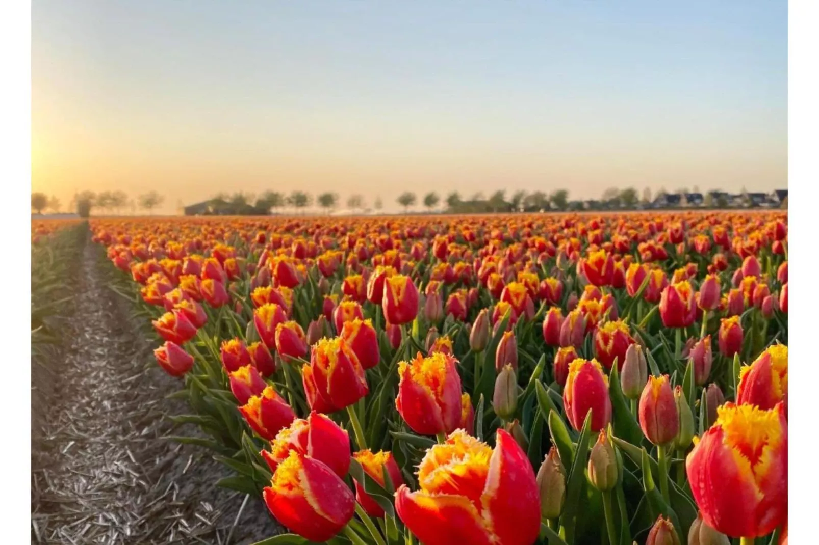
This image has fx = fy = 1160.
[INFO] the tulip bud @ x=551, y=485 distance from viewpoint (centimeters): 73
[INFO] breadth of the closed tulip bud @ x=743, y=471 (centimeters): 6
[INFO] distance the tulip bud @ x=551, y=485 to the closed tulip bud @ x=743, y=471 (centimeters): 14
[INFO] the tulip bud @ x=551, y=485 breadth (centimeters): 2
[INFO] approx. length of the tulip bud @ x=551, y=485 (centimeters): 5
